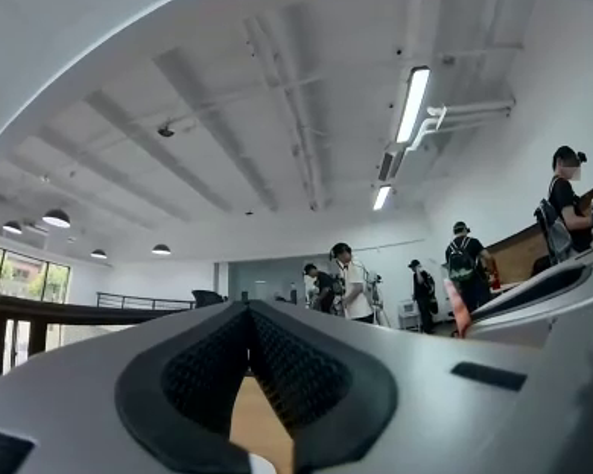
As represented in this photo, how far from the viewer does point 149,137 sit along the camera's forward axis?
10.152 ft

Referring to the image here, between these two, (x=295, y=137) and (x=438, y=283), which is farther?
(x=438, y=283)

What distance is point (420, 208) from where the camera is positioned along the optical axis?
19.892 feet

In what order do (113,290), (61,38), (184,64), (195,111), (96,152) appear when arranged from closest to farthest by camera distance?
(61,38) < (184,64) < (195,111) < (96,152) < (113,290)

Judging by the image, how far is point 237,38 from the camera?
1.815 m

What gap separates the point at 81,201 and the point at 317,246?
6.002m

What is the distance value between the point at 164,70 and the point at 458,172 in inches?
213.52

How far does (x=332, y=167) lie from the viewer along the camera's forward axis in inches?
173.21

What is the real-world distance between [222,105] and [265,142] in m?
1.131

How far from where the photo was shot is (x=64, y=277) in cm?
456.1

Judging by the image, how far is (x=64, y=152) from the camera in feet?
8.649

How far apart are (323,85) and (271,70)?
2.431 feet

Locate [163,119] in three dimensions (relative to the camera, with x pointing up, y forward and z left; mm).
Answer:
(1759, 2771, 1980)

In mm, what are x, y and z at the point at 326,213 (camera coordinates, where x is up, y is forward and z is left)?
(616, 6194, -799)

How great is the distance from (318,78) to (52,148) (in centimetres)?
471.0

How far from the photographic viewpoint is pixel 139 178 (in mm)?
4170

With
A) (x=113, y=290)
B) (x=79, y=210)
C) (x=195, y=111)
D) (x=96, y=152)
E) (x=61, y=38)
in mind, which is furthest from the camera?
(x=113, y=290)

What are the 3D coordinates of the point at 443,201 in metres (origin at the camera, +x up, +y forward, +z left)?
(0.713, 5.085, -3.449)

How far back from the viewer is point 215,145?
3586mm

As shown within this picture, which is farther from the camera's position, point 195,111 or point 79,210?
point 79,210

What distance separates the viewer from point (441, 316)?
5.119 metres

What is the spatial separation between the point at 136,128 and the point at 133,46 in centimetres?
296.3
